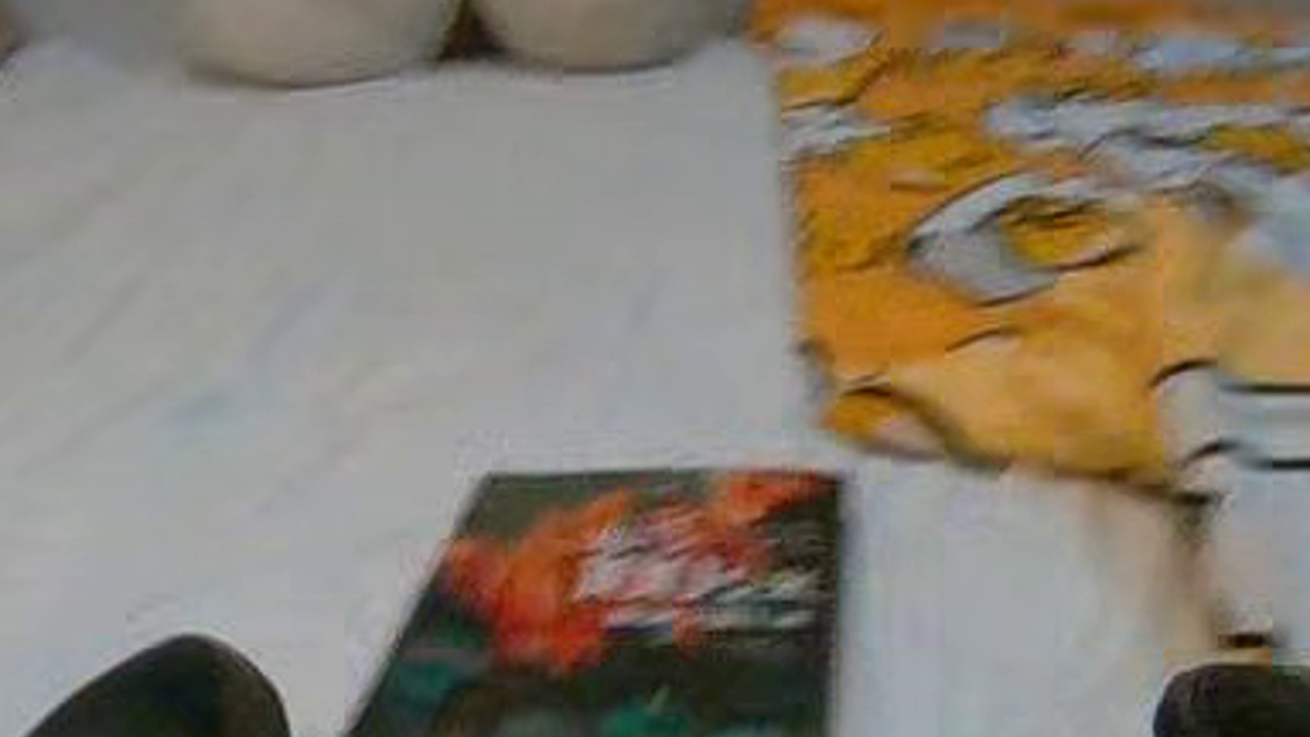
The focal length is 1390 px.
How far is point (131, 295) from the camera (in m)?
0.74
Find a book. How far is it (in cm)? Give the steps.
Pixel: (598, 670)
Endpoints: (391, 654), (826, 716)
Apparent span = sqrt((826 - 391)^2 + (716 - 654)^2) = 439 px
Physical span ≈ 13.4 cm
Distance from the camera = focal length * physical span / apparent span = 1390 * 13.4 / 439 = 42.4 cm
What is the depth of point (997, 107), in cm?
99.2
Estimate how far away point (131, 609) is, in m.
0.47
